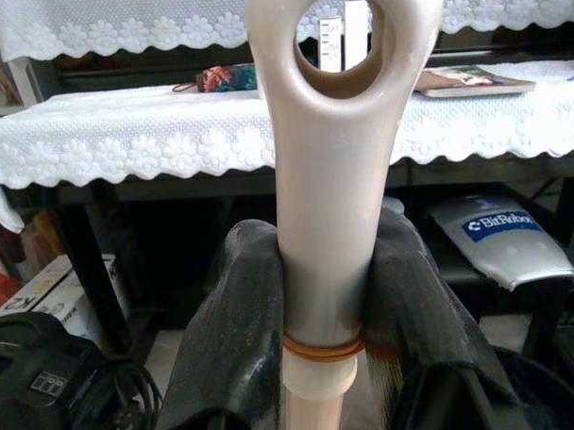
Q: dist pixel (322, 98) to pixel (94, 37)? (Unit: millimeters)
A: ~978 mm
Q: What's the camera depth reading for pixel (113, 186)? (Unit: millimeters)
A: Close to 678 mm.
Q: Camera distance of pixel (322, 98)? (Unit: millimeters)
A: Roughly 60 mm from the viewpoint.
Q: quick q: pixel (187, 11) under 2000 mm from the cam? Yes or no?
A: yes
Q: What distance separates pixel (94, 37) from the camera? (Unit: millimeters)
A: It's about 847 mm away.
